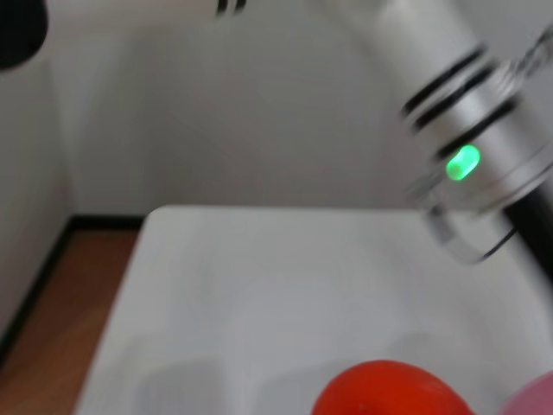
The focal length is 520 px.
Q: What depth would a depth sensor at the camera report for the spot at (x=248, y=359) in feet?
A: About 1.7 ft.
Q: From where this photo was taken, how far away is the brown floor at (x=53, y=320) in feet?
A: About 5.0 ft.
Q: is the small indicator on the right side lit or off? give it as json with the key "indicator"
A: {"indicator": "lit"}
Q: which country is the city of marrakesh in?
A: morocco
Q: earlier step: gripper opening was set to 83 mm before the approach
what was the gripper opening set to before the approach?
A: 83 mm
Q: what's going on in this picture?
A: a blurry view of a white robot arm with black bands and a glowing green light over a white table, with a shiny red rounded thing and part of a pink one at the bottom edge.
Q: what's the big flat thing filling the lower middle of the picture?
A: a white table
